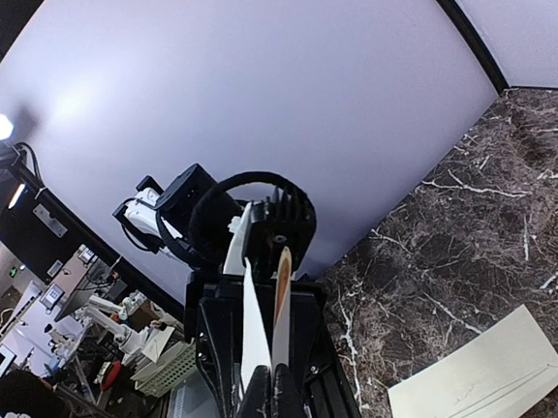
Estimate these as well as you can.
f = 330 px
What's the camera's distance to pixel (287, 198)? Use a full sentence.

In this image, the depth of pixel (287, 198) is roughly 17.8 cm.

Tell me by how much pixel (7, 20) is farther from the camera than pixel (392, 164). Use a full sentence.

With pixel (392, 164) set to zero depth, pixel (7, 20) sits at 125.5 cm.

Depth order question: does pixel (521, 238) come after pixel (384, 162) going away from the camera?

No

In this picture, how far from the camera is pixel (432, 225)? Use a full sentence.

The image puts pixel (432, 225) at a depth of 58.3 cm.

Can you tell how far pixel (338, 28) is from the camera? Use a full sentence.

Measured from the camera, pixel (338, 28) is 63.8 cm away.

